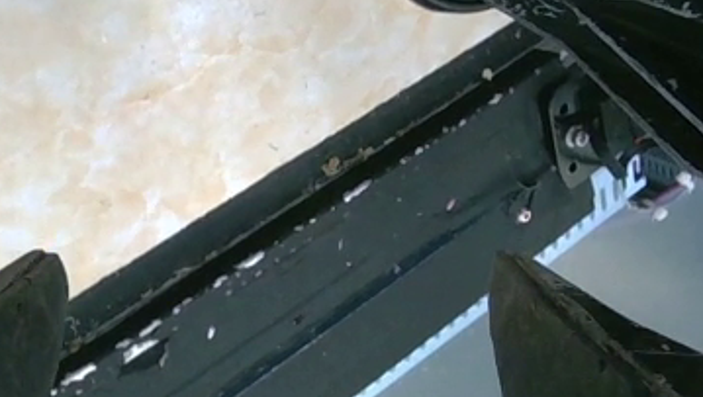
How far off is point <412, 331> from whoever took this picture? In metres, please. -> It's roughly 0.481m from the lens.
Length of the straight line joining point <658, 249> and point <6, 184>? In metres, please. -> Close to 0.451m.
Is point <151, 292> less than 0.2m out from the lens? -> no
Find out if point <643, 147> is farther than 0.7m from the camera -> no
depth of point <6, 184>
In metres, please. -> It's roughly 0.316m from the lens.
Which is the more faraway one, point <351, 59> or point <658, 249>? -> Point <658, 249>, it's more distant.
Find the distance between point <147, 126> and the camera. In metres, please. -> About 0.343m.
